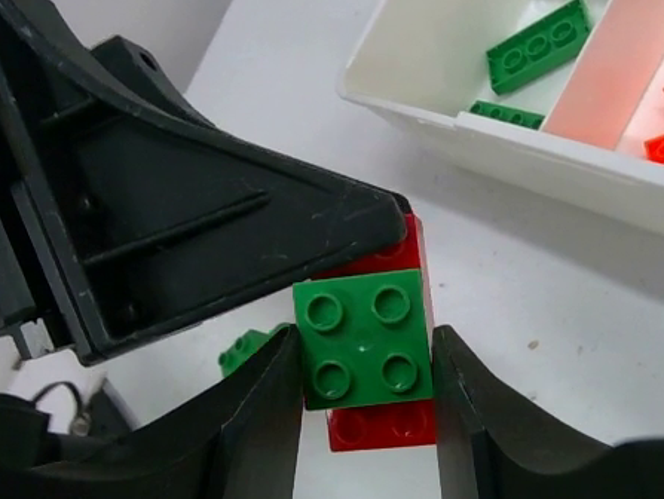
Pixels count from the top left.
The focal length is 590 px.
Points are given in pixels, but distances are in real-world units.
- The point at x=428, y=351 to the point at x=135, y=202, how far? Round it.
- Close to 9 centimetres.
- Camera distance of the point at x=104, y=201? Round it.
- Depth: 16 centimetres.
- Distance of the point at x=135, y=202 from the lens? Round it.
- About 16 centimetres from the camera.
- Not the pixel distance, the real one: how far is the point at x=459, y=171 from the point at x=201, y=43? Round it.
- About 52 centimetres.
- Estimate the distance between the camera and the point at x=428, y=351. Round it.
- Maybe 14 centimetres.
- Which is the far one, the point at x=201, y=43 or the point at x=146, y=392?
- That's the point at x=201, y=43.
